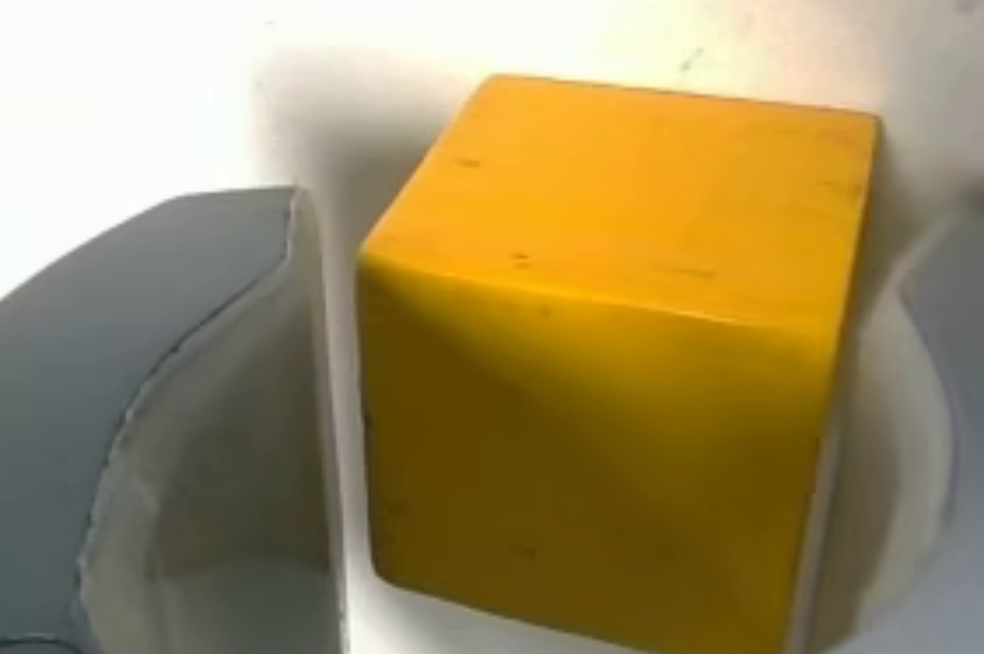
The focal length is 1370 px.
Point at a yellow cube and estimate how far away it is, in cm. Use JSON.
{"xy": [604, 281], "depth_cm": 11.2}
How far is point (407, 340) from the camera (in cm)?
11.9
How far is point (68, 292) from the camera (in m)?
0.106
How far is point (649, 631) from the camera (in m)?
0.123
